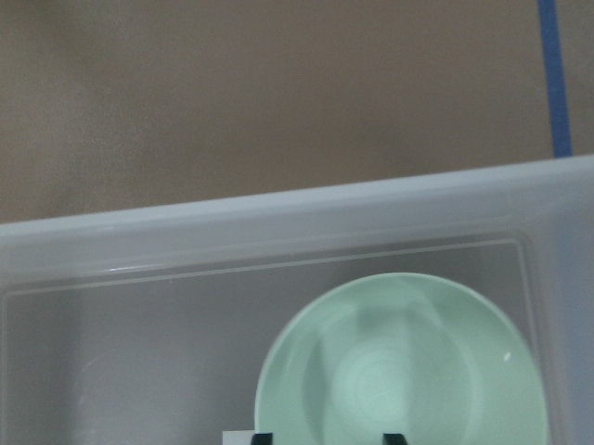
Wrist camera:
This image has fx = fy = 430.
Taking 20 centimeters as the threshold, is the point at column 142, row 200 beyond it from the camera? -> Yes
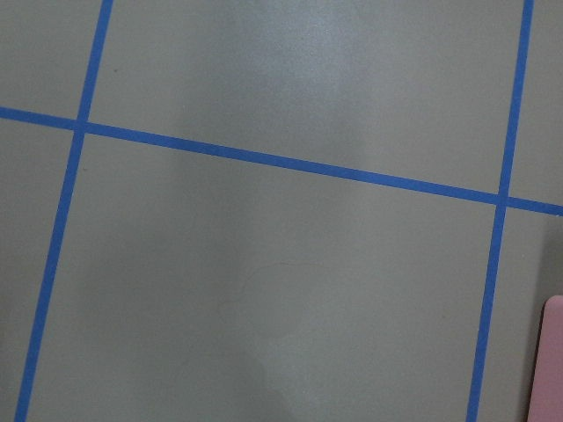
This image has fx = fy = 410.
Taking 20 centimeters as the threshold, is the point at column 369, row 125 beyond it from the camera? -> Yes
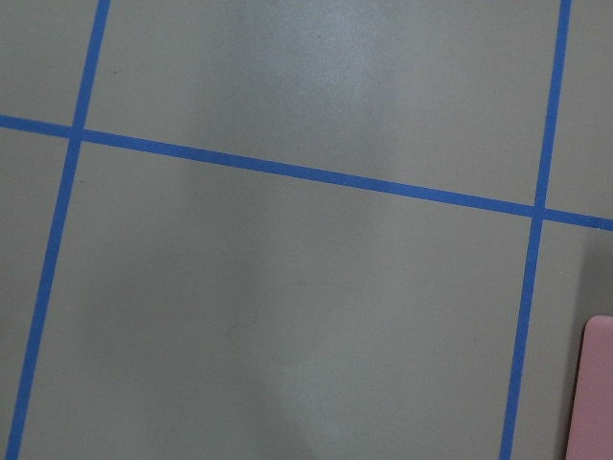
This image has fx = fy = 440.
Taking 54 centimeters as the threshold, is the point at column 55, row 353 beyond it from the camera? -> No
